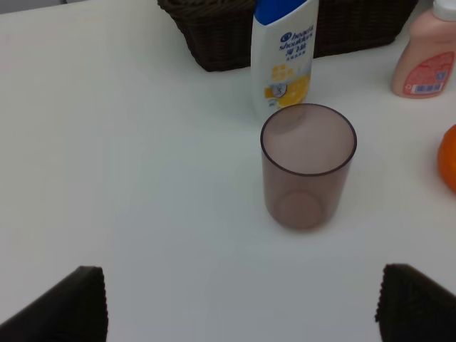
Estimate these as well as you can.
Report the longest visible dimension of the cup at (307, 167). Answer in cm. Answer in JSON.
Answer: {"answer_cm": 11}
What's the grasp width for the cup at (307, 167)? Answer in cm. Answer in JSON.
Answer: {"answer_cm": 6}
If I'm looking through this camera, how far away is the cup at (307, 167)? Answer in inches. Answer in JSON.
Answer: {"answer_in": 15}
